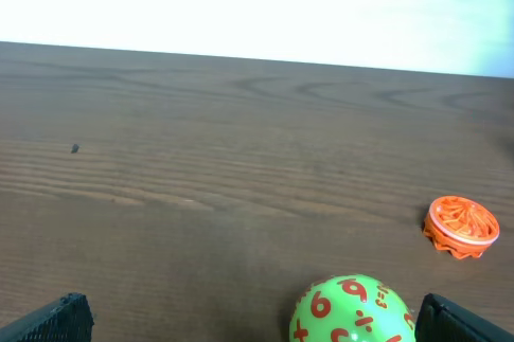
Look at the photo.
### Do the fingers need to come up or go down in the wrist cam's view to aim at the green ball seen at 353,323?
Direction: down.

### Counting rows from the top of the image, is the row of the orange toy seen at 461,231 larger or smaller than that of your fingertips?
The row number is smaller for the orange toy seen at 461,231.

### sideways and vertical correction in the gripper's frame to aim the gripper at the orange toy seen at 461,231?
It's 163 mm to the right and 71 mm down.

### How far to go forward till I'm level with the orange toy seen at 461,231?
About 151 mm along the axis.

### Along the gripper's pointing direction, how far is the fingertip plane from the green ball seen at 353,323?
I'd say 44 mm.

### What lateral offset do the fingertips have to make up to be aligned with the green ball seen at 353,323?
Approximately 49 mm to the right.

